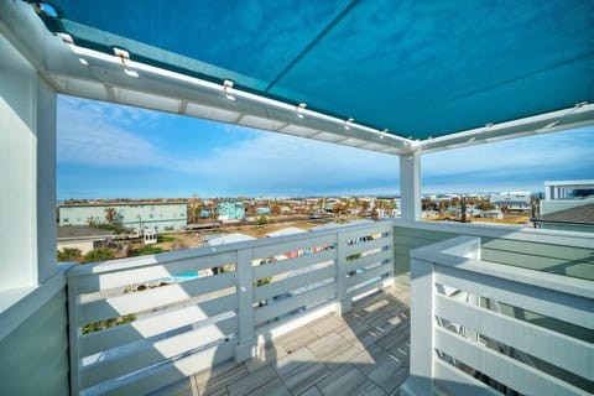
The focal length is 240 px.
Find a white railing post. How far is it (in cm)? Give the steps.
Pixel: (245, 306)
Edge pixels: (244, 360), (245, 249)
Span in the image = √((245 - 244)² + (360 - 249)²) = 111 px
Physical span ≈ 109.1 cm
Depth = focal length × physical span / span in the image = 240 × 109.1 / 111 = 235.9 cm
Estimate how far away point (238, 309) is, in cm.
233.5
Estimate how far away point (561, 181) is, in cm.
311.5
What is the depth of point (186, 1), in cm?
131.4
